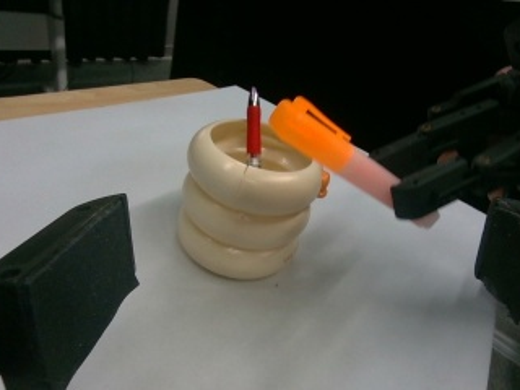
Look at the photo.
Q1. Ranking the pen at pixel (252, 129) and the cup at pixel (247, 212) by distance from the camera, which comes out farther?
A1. The pen, by depth.

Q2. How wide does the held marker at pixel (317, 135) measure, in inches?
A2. The held marker at pixel (317, 135): about 0.7 inches.

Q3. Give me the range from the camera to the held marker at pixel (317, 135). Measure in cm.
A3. About 16.0 centimetres from the camera.

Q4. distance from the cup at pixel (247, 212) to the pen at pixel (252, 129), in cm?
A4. Approximately 7.8 centimetres.

